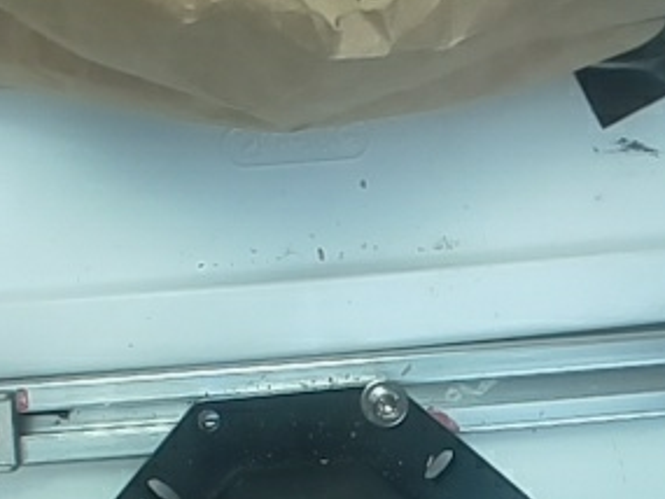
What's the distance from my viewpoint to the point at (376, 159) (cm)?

31.4cm

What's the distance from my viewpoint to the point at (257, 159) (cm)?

30.8cm

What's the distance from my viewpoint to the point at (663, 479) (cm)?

31.9cm

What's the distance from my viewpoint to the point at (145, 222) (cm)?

30.2cm

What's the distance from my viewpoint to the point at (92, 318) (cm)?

29.5cm

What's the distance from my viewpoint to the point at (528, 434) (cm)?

31.3cm

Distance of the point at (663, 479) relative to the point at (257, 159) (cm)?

20.8cm

